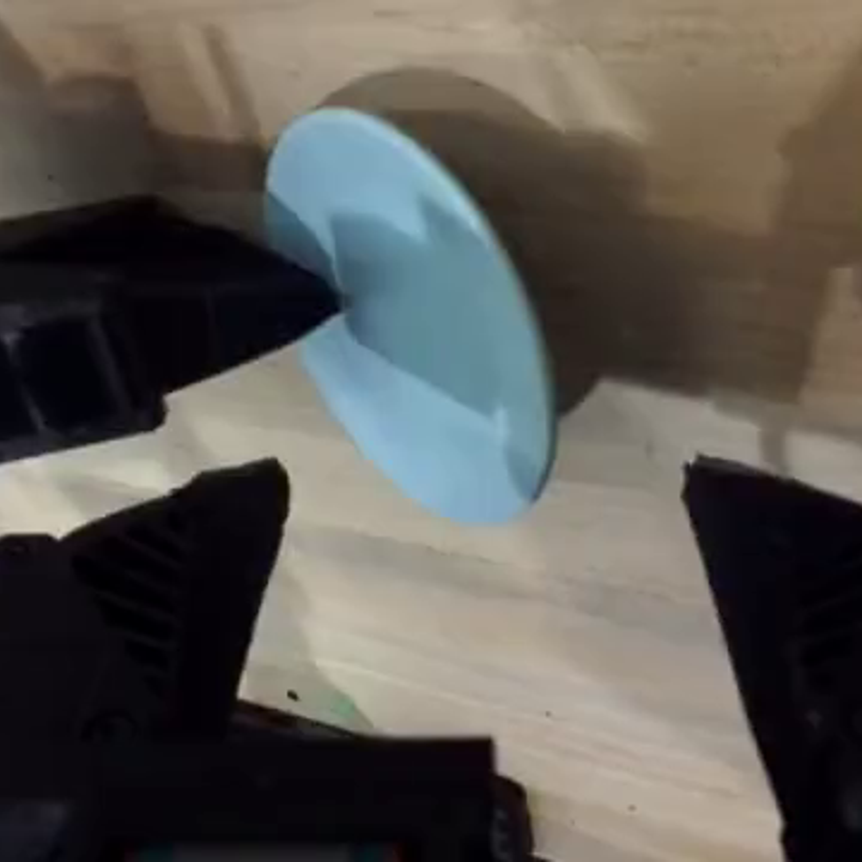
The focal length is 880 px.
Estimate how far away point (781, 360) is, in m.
0.23
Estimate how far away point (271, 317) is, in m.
0.23
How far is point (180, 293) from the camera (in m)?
0.21
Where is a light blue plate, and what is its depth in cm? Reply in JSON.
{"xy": [429, 367], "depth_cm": 23.4}
